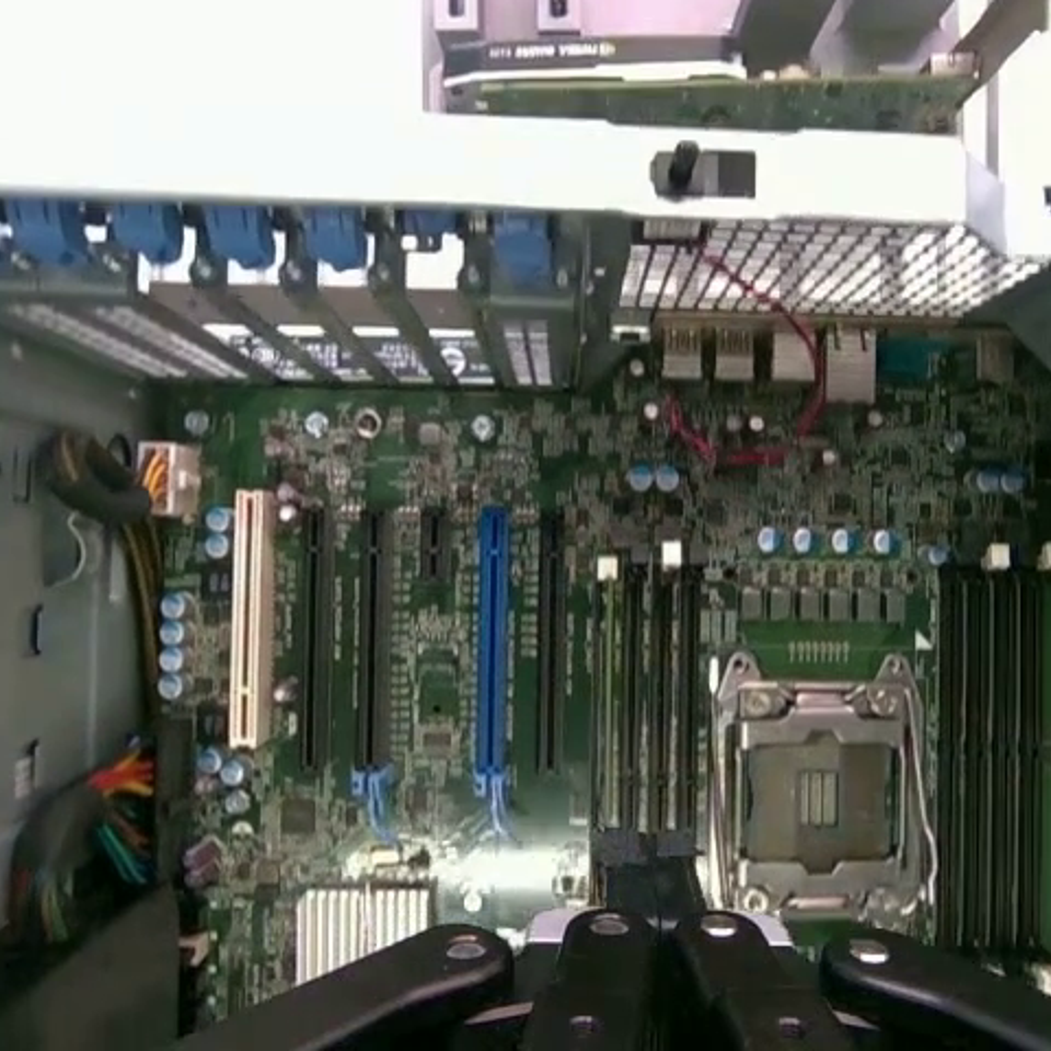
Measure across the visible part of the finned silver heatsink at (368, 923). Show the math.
Real size ≈ 4.7 cm
Opposite edges: (297, 936), (435, 912)
Size in pixels = √((435 - 297)² + (936 - 912)²) = 140 px
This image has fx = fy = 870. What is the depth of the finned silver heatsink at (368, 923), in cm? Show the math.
Depth = focal length × real size / size in pixels = 870 × 4.7 / 140 = 29.2 cm
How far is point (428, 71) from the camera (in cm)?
32.2
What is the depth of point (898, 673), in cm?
30.9
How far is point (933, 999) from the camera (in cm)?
8.5
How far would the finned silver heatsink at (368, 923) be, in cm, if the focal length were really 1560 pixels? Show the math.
Depth = focal length × real size / size in pixels = 1560 × 4.7 / 140 = 52.4 cm
